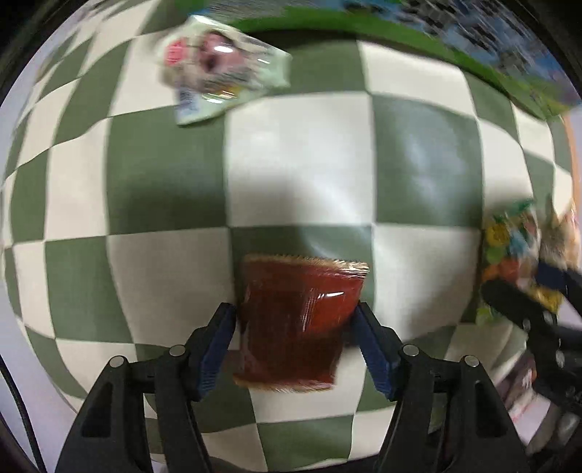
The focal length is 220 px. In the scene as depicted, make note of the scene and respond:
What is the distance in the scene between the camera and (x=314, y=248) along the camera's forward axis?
0.395ft

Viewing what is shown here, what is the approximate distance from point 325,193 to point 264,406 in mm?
152

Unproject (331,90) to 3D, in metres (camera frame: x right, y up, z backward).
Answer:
(0.023, 0.091, -0.107)

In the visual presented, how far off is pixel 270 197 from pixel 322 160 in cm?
3.4

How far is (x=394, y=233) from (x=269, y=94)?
0.358ft

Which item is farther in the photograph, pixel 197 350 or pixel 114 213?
pixel 114 213

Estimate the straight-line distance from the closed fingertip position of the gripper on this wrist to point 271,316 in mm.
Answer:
17

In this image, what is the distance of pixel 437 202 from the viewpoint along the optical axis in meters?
0.115

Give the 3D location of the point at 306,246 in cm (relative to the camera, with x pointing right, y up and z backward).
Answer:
(0.7, 0.0, -12.0)

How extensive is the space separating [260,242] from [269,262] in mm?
12

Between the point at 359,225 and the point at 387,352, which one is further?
the point at 359,225

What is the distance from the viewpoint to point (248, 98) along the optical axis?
0.346 ft

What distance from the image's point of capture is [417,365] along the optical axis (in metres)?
0.063

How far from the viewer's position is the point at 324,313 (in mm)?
119

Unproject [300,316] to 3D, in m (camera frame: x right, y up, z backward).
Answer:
(0.004, -0.038, -0.118)

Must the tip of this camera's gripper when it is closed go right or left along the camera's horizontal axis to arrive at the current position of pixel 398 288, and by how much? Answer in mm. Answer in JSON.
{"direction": "right", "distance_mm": 66}

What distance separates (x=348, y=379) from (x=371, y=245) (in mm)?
96

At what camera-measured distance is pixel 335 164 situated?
0.375 ft

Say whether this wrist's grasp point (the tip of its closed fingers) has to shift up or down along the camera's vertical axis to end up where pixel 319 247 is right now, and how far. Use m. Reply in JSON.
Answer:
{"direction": "up", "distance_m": 0.034}

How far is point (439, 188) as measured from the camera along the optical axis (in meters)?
0.113

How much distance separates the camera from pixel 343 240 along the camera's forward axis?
12.1 cm

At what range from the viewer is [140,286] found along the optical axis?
0.376ft

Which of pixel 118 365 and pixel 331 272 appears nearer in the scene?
pixel 118 365

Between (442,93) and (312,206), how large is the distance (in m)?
0.127

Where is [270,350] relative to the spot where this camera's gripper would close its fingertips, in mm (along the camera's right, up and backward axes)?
(-13, -25, 12)
